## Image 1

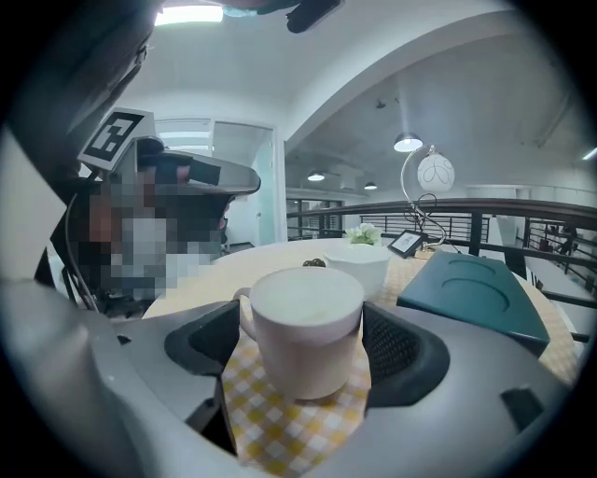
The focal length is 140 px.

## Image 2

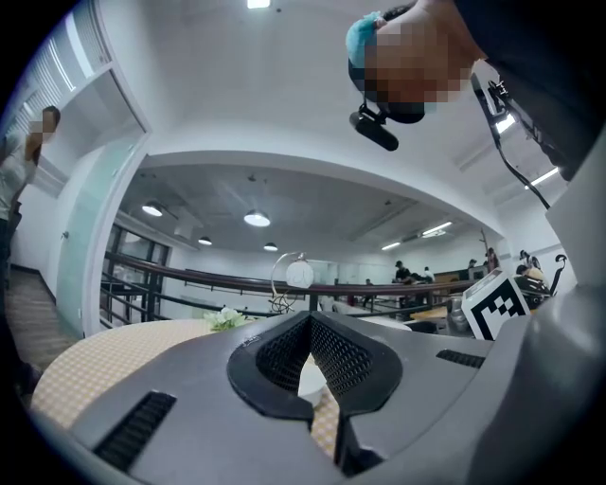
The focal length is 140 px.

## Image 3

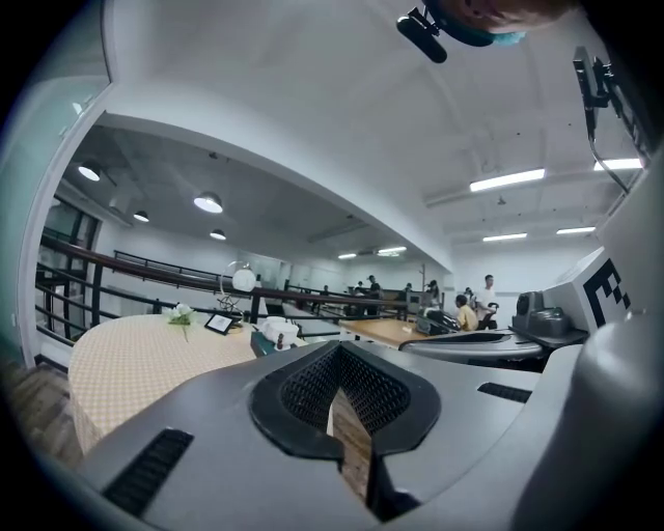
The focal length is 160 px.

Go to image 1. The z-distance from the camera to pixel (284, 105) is 181 centimetres.
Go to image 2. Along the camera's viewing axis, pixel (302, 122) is 153 centimetres out.
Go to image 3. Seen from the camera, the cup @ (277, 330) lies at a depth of 53 centimetres.
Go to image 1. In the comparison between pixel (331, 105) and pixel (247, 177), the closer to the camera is pixel (247, 177).
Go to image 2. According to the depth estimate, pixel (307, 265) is 65 centimetres from the camera.
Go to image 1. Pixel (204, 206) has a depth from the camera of 15 centimetres.
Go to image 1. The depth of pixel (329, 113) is 138 centimetres.
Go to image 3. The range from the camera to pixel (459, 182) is 283 centimetres.
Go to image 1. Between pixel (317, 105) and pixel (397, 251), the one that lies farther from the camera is pixel (317, 105).
